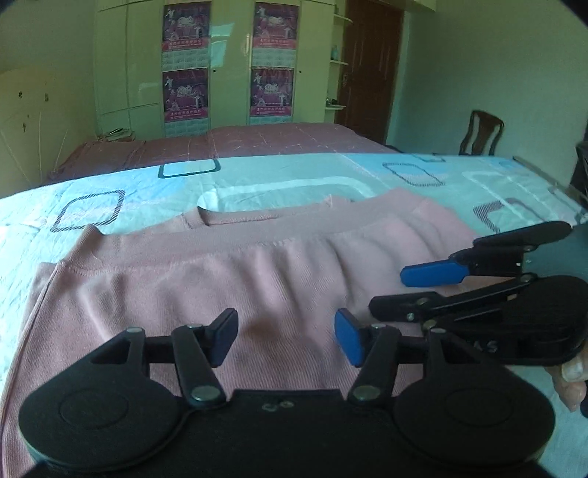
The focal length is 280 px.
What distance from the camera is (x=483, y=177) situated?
0.539 metres

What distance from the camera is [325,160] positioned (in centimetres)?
48.9

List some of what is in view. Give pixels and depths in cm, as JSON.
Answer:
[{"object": "pink sweater", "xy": [228, 272], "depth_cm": 21.0}, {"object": "bed sheet", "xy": [110, 184], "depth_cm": 37.6}, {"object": "wardrobe", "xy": [139, 55], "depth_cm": 152.0}, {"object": "maroon bedspread", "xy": [257, 142], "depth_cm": 136.6}]

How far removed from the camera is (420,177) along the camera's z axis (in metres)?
0.478

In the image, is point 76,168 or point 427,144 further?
point 427,144

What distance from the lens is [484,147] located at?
76.32 inches

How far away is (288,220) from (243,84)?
7.216ft

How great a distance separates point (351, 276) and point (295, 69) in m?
2.422

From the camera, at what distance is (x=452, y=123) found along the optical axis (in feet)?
7.500

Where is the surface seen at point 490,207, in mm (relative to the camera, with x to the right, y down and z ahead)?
(383, -80, 409)

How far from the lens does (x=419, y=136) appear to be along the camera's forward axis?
2.813m

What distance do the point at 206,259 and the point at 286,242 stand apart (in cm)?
7.5

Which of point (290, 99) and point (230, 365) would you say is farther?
point (290, 99)

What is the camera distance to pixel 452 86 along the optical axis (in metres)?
2.112

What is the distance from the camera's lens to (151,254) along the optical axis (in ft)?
0.783

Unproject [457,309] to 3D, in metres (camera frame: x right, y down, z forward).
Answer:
(0.082, 0.029, 0.112)

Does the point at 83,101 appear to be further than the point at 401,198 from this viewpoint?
Yes

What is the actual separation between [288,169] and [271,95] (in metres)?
2.082
